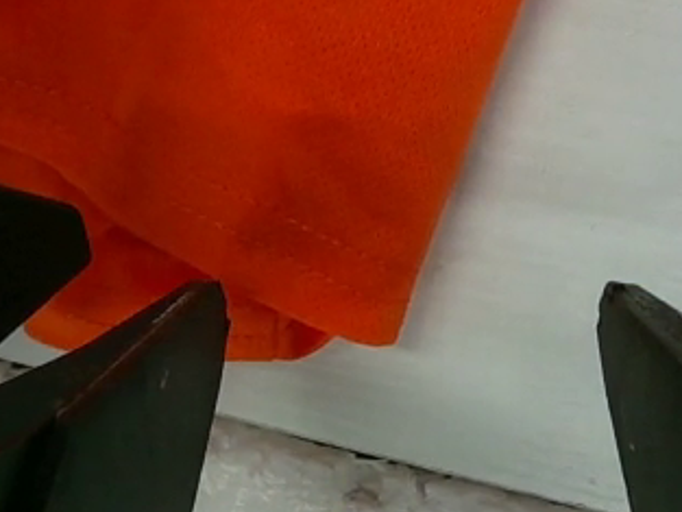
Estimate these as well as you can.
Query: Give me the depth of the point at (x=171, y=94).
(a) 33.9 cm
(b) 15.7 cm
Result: (b)
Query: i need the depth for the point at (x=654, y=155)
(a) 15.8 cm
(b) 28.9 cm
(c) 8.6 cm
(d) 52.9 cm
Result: (a)
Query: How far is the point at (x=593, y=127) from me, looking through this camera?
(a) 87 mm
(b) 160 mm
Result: (b)
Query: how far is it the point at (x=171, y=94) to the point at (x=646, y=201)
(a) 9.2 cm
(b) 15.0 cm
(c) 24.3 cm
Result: (a)
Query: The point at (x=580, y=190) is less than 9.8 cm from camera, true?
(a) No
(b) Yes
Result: (a)
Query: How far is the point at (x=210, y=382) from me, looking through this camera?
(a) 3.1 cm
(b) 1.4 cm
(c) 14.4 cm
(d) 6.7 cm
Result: (c)
